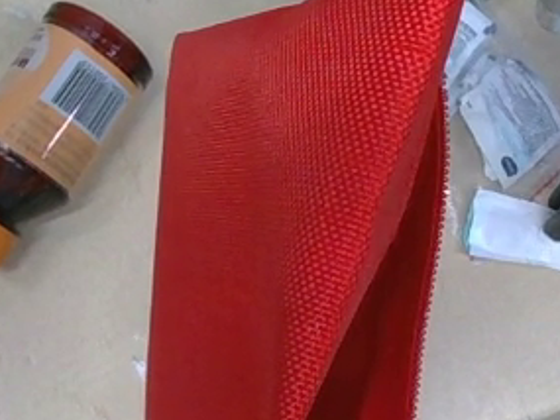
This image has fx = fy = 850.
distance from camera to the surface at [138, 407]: 340 mm
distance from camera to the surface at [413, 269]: 166 mm
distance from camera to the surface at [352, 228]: 132 mm
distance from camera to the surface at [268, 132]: 153 mm
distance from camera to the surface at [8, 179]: 305 mm
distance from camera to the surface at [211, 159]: 170 mm
